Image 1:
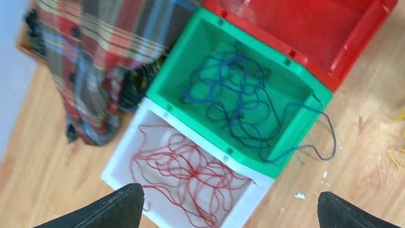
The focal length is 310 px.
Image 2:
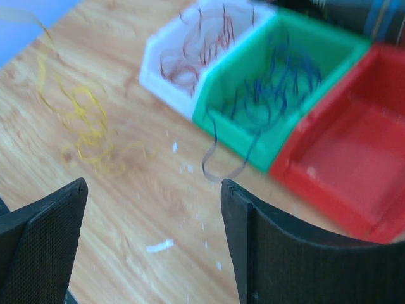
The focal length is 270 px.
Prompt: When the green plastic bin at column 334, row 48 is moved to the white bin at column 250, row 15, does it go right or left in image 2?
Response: left

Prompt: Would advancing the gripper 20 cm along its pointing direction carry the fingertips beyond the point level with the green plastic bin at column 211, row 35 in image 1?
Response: nope

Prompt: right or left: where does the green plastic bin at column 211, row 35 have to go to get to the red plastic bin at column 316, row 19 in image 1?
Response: right

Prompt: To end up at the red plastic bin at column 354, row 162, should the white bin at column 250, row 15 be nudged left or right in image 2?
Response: right

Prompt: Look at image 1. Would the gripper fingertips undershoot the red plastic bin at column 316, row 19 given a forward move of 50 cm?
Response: nope

